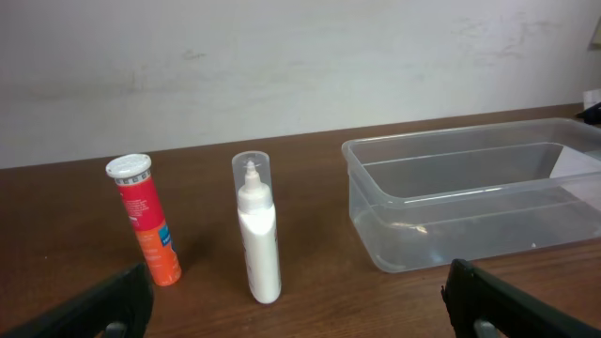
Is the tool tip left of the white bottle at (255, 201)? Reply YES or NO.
NO.
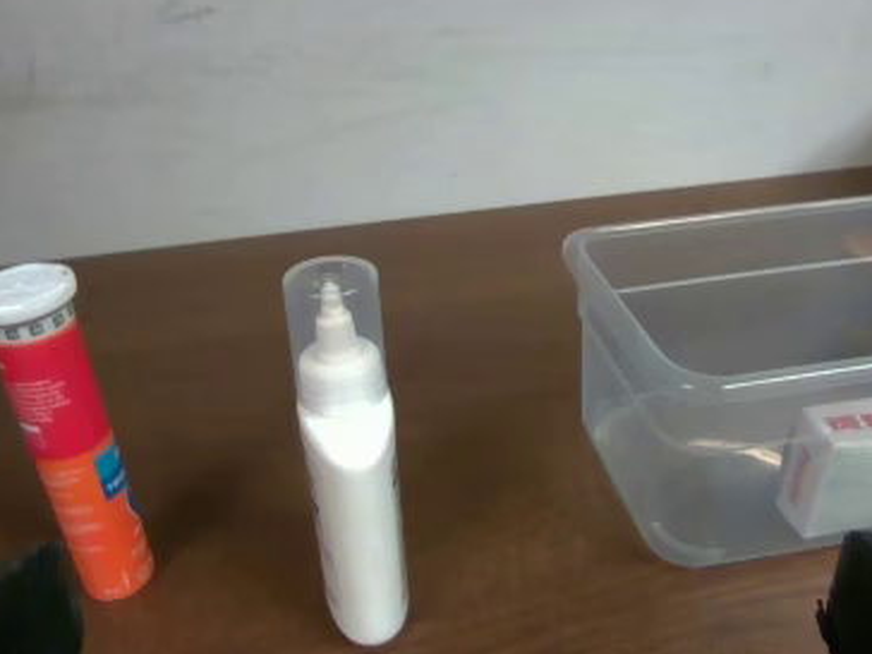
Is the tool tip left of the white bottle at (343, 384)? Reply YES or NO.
NO.
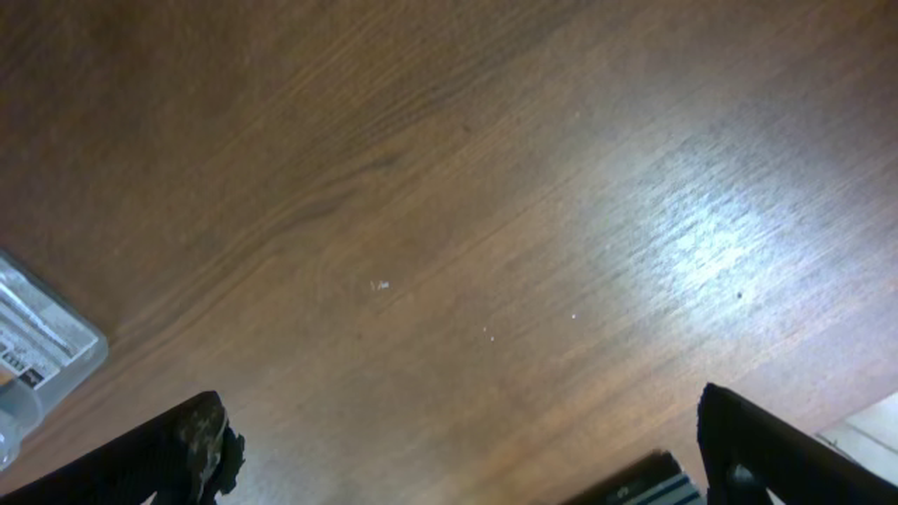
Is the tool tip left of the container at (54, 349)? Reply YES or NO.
NO.
